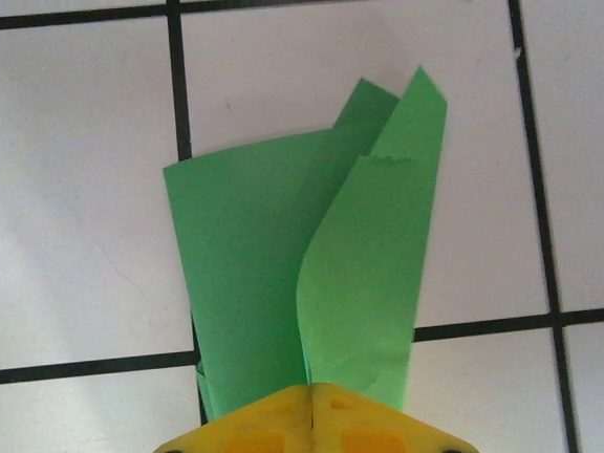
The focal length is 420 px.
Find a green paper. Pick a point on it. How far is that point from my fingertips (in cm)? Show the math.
Where the fingertips would meet: pixel (310, 408), depth ≈ 9.3 cm
Green paper: pixel (361, 273), depth ≈ 11.1 cm
Forward = object depth − fingertip depth = 11.1 − 9.3 = 1.8 cm
Right of the fingertips ≈ 1.4 cm
Down from the fingertips ≈ -3.0 cm
Distance = √(forward² + right² + down²) = √(1.8² + 1.4² + (-3.0)²) = 3.8 cm
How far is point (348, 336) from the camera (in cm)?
11.0
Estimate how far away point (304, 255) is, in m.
0.112
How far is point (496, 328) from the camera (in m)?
0.116
